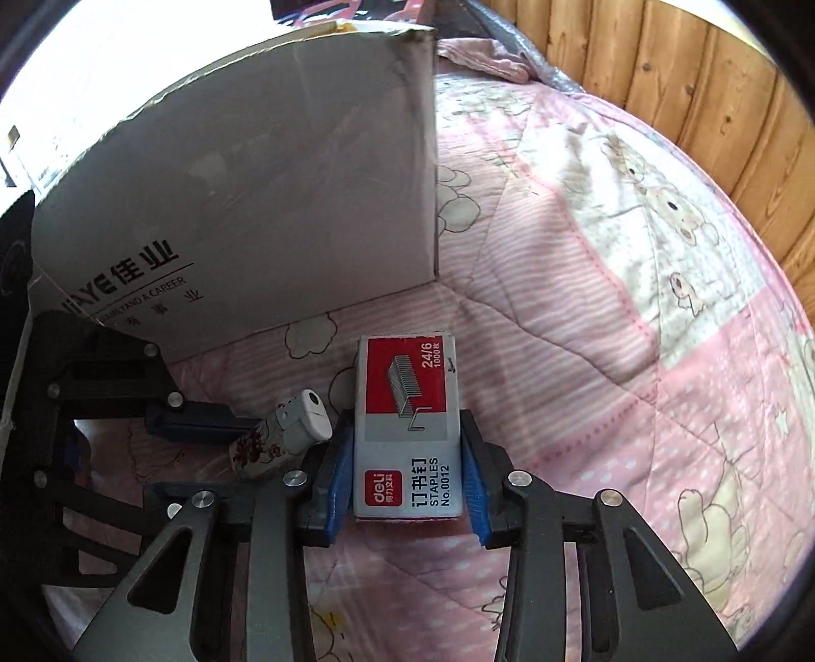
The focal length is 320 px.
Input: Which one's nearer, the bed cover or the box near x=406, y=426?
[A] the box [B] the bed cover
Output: [A]
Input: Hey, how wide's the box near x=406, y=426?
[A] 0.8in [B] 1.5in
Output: [B]
